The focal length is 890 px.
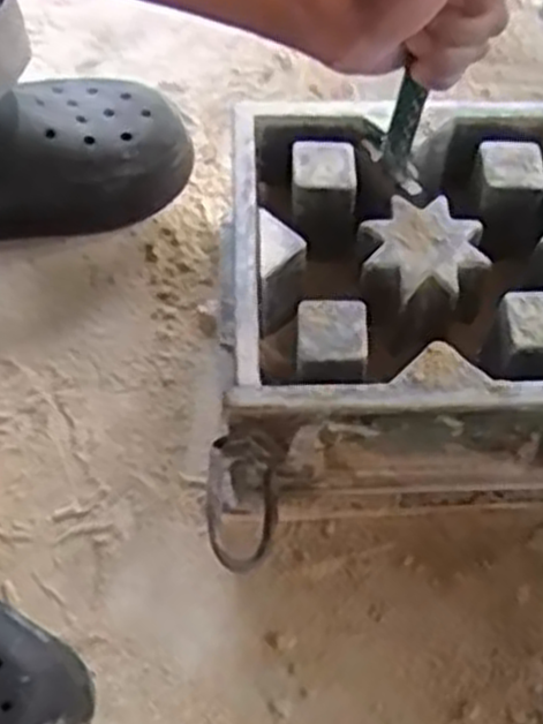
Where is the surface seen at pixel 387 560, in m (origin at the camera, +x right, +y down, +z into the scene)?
(0.076, 0.131, 0.571)

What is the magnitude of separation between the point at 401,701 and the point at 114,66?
1.895ft

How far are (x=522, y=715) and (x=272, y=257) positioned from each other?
0.316 metres

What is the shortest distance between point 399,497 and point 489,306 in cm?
13.6

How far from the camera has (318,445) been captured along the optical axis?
1.778ft

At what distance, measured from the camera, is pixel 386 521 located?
0.583 meters

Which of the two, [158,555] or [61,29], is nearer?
[158,555]

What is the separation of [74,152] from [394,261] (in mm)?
253

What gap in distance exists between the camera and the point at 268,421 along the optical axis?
20.22 inches

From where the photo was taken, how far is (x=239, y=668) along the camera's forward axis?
53.8 cm

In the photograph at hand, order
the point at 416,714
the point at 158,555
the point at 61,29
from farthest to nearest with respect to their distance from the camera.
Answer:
1. the point at 61,29
2. the point at 158,555
3. the point at 416,714

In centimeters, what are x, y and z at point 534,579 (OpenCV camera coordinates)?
(17.2, 14.2, 56.3)

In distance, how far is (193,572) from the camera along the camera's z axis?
568 millimetres

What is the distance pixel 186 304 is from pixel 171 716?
297mm

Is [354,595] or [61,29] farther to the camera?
[61,29]

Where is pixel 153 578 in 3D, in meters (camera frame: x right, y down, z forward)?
(-0.075, 0.139, 0.566)

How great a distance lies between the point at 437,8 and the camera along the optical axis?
468 mm

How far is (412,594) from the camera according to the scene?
1.837 ft

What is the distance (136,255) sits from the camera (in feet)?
2.303

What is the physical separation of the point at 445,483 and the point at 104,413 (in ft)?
0.788

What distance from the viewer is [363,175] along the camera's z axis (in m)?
0.593

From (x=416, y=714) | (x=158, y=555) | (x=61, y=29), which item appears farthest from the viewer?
(x=61, y=29)
